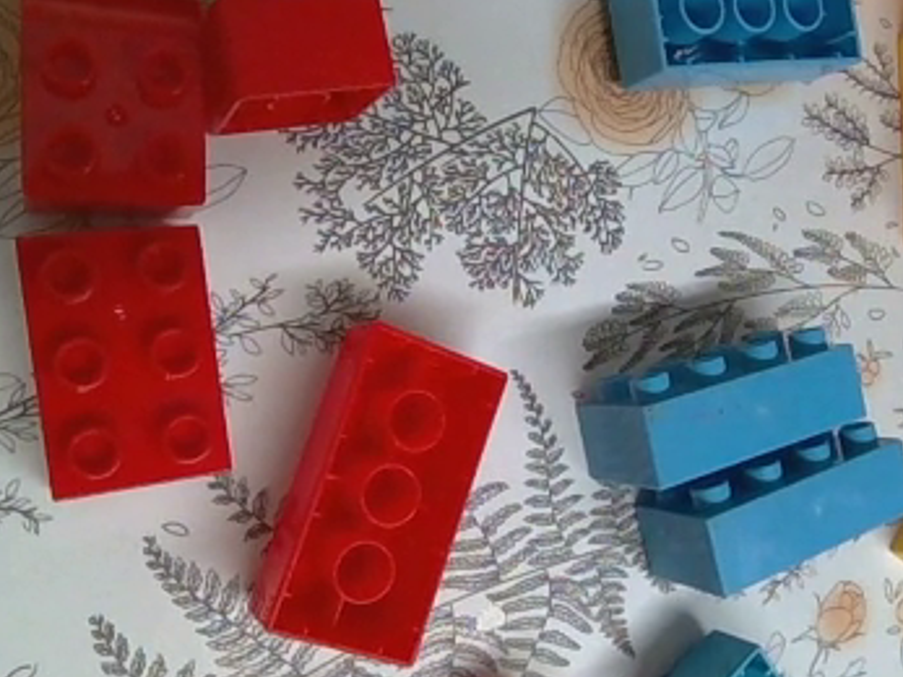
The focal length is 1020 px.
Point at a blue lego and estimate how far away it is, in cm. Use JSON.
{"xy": [709, 11], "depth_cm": 25.0}
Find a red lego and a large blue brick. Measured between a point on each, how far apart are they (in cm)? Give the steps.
Red lego: at (396, 443), depth: about 20.7 cm
Large blue brick: at (662, 428), depth: about 22.5 cm
Gap across the image: about 5.6 cm
Depth gap = 22.5 - 20.7 = 1.8 cm
Distance = sqrt(gap across the image^2 + depth gap^2) = sqrt(5.6^2 + 1.8^2) = 5.9 cm
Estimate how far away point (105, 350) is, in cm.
18.2
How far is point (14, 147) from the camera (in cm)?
19.6
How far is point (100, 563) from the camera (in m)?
0.20
